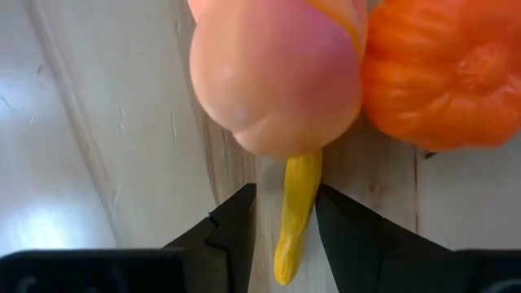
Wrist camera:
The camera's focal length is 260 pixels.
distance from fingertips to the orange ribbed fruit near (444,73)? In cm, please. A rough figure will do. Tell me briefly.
It's 7 cm.
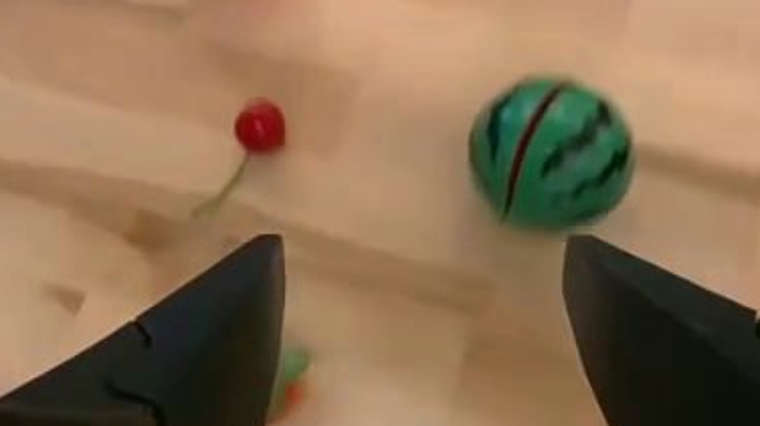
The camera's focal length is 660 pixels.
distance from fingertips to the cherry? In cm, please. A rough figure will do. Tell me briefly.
It's 20 cm.
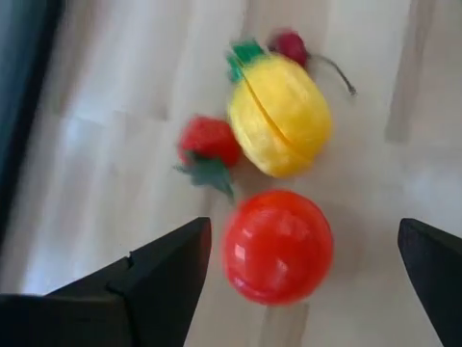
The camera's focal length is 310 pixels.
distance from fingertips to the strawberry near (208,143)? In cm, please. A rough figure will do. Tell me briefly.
It's 8 cm.
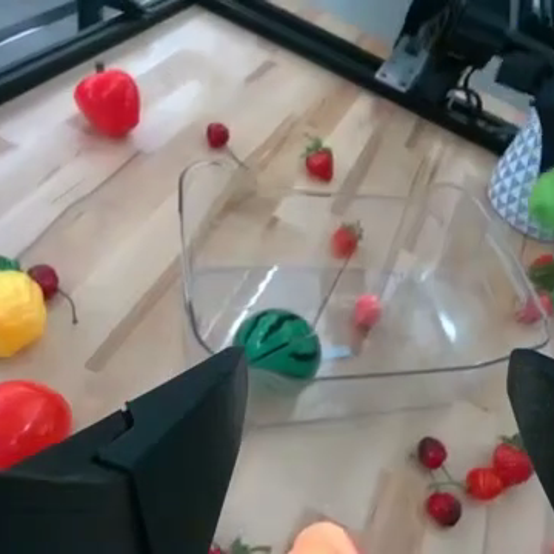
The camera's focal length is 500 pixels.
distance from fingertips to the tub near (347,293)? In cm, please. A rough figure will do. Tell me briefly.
It's 35 cm.
